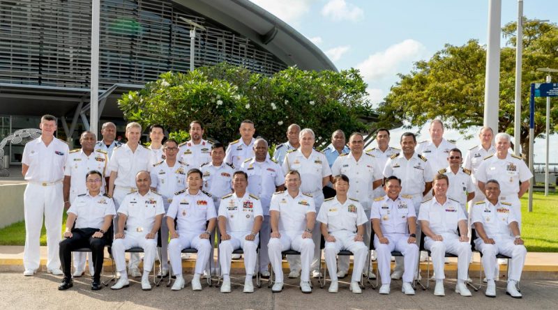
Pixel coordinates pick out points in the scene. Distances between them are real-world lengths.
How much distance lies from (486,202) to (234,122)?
5.47 m

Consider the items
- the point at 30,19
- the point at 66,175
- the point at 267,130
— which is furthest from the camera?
the point at 30,19

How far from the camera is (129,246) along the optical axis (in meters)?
5.89

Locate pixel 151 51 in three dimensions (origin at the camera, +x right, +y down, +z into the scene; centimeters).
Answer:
(-642, -517, 2627)

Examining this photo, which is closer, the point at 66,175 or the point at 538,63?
the point at 66,175

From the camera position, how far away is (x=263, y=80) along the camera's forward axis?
13195 mm

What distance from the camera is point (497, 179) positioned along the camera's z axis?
6453mm

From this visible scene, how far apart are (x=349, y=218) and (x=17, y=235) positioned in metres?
5.74

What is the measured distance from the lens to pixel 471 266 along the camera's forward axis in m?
6.58

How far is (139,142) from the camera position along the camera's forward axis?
689cm

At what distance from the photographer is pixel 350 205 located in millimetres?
6051

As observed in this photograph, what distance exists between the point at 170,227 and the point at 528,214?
983 centimetres

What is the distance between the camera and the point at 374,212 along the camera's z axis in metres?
6.06

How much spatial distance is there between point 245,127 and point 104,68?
20.2 m

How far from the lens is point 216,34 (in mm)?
28453

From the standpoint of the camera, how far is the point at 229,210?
6102 millimetres

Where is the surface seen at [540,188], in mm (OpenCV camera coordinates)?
(11731, 1500, 23469)

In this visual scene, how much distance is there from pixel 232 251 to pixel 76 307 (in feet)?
5.52

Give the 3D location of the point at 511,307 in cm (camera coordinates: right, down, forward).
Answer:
(232, 152, 522)

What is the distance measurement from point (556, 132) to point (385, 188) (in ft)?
74.7

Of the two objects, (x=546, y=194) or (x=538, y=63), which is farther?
(x=538, y=63)

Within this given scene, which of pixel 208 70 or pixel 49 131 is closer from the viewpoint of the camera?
pixel 49 131

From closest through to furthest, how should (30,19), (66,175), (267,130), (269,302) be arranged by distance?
(269,302)
(66,175)
(267,130)
(30,19)
